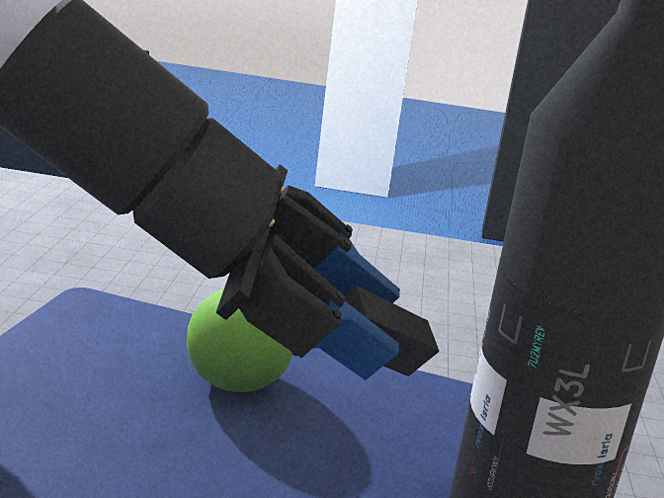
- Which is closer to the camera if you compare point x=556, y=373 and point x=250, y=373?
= point x=556, y=373
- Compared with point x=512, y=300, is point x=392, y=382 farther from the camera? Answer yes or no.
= Yes.
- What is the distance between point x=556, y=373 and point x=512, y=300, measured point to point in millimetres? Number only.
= 41
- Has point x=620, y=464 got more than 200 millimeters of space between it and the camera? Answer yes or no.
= Yes.
